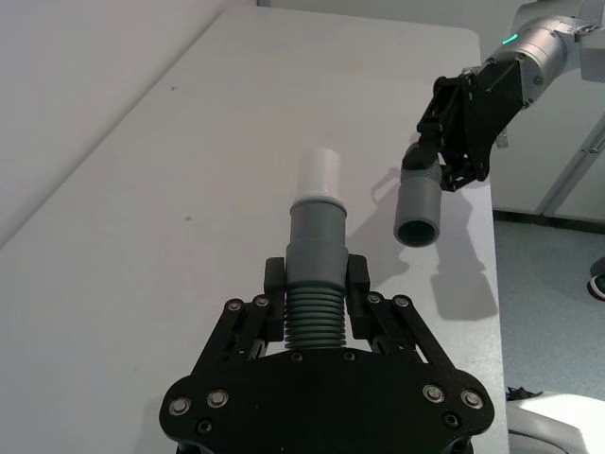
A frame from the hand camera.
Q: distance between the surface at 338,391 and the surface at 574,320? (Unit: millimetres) About 1297 millimetres
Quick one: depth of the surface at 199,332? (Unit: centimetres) About 31.9 centimetres
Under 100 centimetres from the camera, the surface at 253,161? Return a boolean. True
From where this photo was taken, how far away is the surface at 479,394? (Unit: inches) About 4.3 inches
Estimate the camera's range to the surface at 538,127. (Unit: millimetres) About 1063 millimetres
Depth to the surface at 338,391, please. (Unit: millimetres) About 108 millimetres
